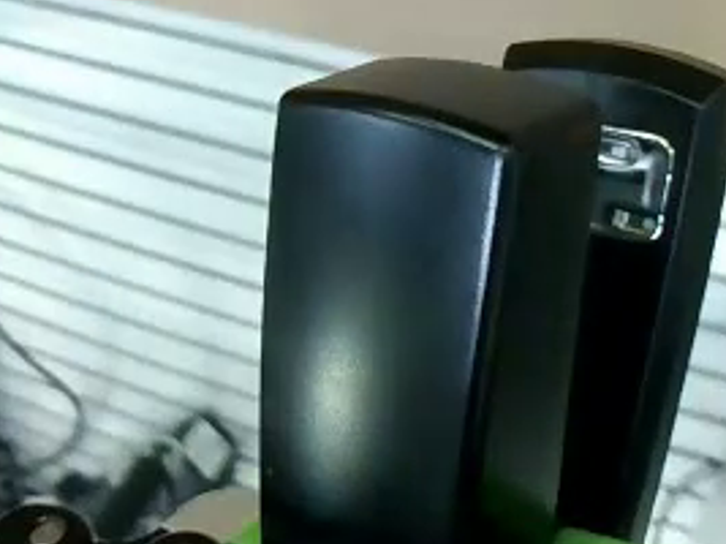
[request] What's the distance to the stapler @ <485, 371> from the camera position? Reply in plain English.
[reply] Along the camera's viewing axis, the stapler @ <485, 371> is 8.9 cm out.
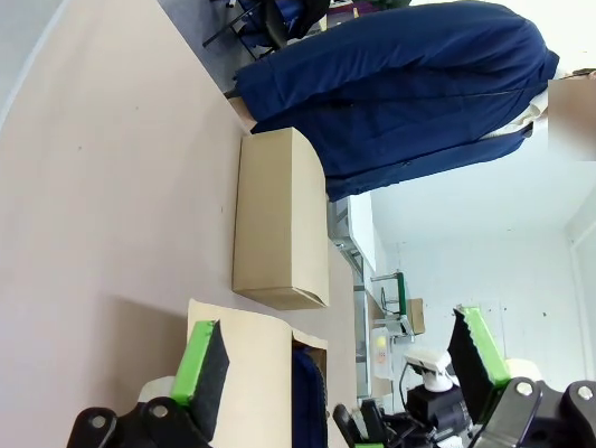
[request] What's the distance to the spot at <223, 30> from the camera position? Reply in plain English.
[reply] Along the camera's viewing axis, the spot at <223, 30> is 226.4 cm out.
